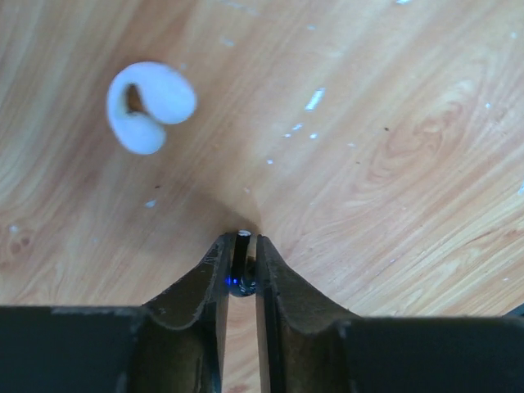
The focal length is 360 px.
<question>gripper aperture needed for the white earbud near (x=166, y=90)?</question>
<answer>Width-wise, the white earbud near (x=166, y=90) comes in at 1.9 cm.</answer>
